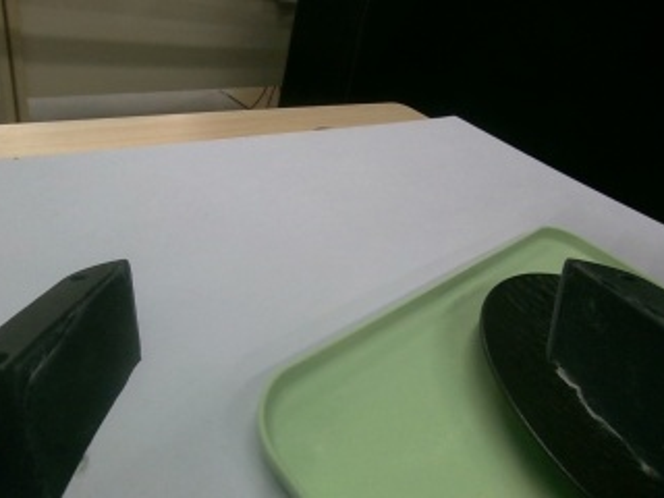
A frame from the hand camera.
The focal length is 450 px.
So how far away from us is the spot at pixel (48, 357) in this picture in centimetres? Just the number.
5.9
If I'm looking through this camera, how far away is the plate @ (523, 364) in centimetres? Just the number.
25.6
Is the tray @ (376, 416) further away from the camera than the spot at pixel (503, 154)?
No.
What is the depth value of the spot at pixel (335, 250) in centimetres? Just the number.
32.8
How far off is the spot at pixel (81, 405) from whoever took this picture in centimetres? Just the number.
6.8
